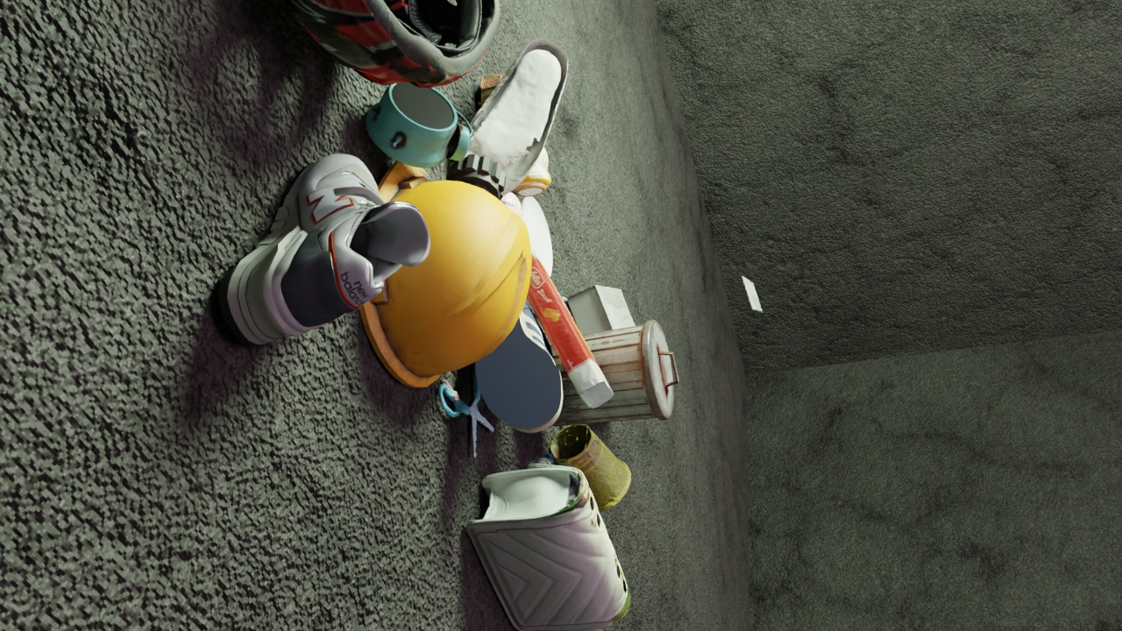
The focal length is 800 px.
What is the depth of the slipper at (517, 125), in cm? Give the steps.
Edge pixels: (562, 51), (490, 161)
Real size parallel to the image plane ~ 16.8 cm
Apparent size = sqrt((562 - 490)**2 + (161 - 51)**2) = 131 px
Distance = focal length * real size / apparent size = 800 * 16.8 / 131 = 102.6 cm
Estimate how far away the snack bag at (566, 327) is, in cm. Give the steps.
Edge pixels: (532, 256), (610, 399)
Real size parallel to the image plane ~ 20.1 cm
Apparent size = sqrt((610 - 532)**2 + (399 - 256)**2) = 163 px
Distance = focal length * real size / apparent size = 800 * 20.1 / 163 = 98.7 cm
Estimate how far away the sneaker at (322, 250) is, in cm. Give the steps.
Edge pixels: (374, 178), (235, 337)
Real size parallel to the image plane ~ 17.1 cm
Apparent size = sqrt((374 - 235)**2 + (337 - 178)**2) = 211 px
Distance = focal length * real size / apparent size = 800 * 17.1 / 211 = 64.8 cm
